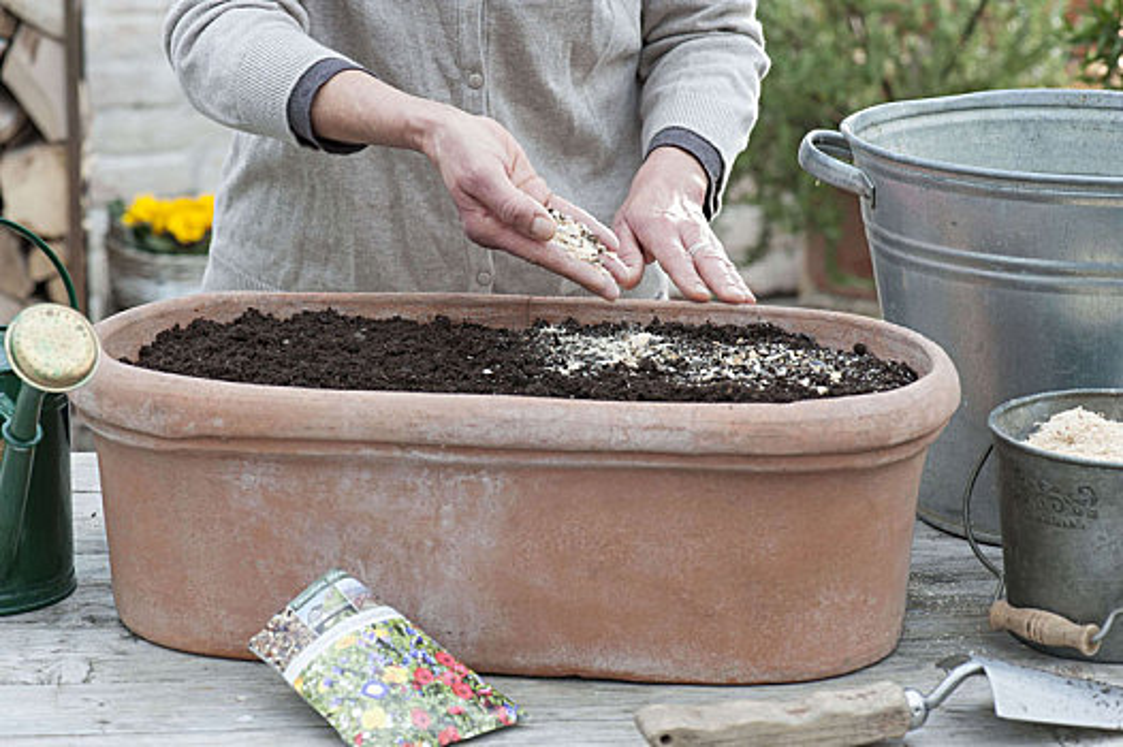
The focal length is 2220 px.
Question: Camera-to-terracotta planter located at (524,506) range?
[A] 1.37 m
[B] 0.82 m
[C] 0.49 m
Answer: A

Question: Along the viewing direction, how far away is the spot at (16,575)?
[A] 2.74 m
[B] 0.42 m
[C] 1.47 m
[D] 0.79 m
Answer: C

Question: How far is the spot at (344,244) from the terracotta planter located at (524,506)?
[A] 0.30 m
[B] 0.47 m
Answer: B

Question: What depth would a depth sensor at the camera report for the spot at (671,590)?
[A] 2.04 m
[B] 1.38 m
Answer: B

